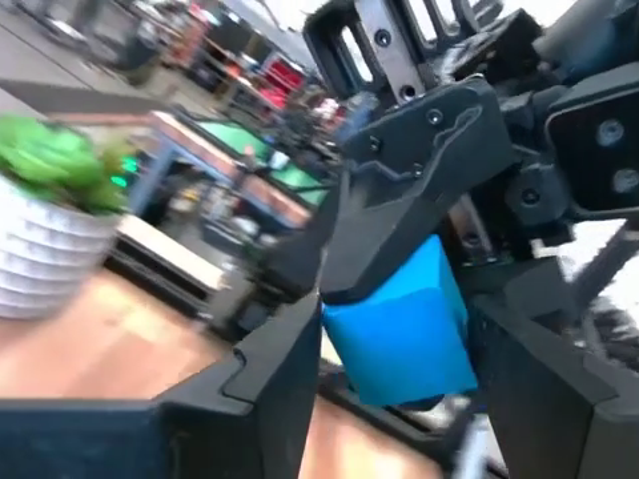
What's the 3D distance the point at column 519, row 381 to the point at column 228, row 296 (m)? 0.615
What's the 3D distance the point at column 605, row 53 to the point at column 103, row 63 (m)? 5.820
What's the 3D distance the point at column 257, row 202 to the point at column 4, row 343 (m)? 1.317
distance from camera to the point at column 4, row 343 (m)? 0.409
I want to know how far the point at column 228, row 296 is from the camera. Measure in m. 0.664
